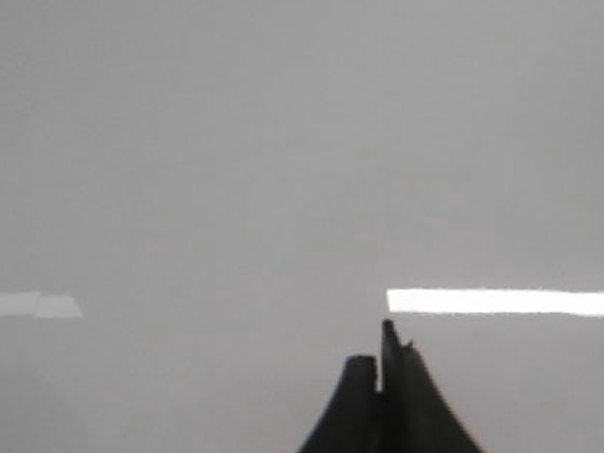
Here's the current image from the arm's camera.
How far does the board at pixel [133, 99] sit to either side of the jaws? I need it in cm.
From here, 14.6 centimeters to the left.

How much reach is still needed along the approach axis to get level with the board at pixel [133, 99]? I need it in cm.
Estimated 31.7 centimeters.

